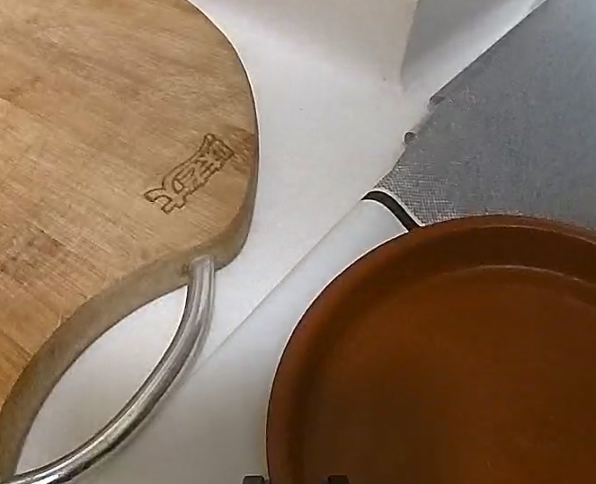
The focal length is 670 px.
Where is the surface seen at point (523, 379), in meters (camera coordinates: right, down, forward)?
(0.068, 0.040, 0.189)

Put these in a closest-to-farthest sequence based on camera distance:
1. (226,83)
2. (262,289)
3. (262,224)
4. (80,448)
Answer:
(80,448), (262,289), (262,224), (226,83)

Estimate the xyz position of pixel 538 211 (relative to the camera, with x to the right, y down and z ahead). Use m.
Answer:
(0.092, -0.013, 0.247)

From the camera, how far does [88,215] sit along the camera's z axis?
21.8 cm

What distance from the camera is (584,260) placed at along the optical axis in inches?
8.03

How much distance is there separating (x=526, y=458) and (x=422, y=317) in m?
0.05

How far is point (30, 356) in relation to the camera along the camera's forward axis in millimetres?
180

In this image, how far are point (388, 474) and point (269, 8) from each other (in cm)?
23.5

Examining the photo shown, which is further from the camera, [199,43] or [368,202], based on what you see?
[199,43]

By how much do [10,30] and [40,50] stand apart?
3.0 centimetres

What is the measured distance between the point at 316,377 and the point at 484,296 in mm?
62

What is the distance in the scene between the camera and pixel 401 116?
290 millimetres

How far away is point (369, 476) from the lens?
0.17 m

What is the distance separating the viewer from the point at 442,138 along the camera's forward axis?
0.866ft

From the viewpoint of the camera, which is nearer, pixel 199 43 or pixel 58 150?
pixel 58 150

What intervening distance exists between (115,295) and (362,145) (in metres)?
0.12

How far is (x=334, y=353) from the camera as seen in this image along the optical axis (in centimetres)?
18.9

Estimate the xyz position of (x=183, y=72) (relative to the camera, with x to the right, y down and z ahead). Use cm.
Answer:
(-4.8, -7.2, 27.3)

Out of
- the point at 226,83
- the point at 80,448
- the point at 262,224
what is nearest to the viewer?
the point at 80,448

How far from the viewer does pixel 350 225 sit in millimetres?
232

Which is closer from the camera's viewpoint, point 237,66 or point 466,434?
point 466,434

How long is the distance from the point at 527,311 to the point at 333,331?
2.53 inches

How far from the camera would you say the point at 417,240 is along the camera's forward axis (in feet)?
0.66
